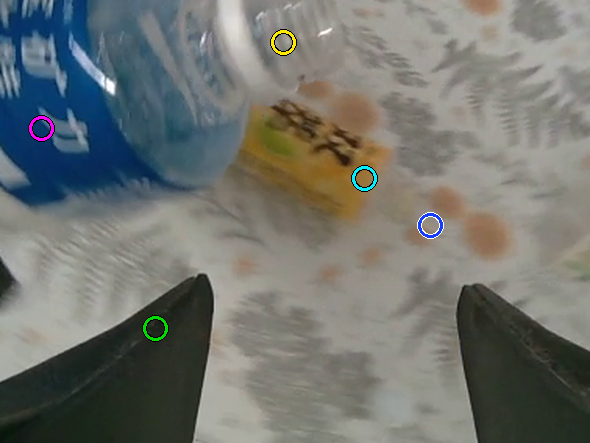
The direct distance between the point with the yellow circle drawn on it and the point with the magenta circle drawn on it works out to 56 mm.
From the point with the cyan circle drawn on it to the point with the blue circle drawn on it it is 88 mm.
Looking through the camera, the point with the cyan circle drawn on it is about 417 mm away.
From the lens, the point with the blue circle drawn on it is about 475 mm away.
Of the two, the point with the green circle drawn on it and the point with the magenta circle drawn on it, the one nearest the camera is the point with the green circle drawn on it.
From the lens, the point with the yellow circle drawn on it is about 138 mm away.
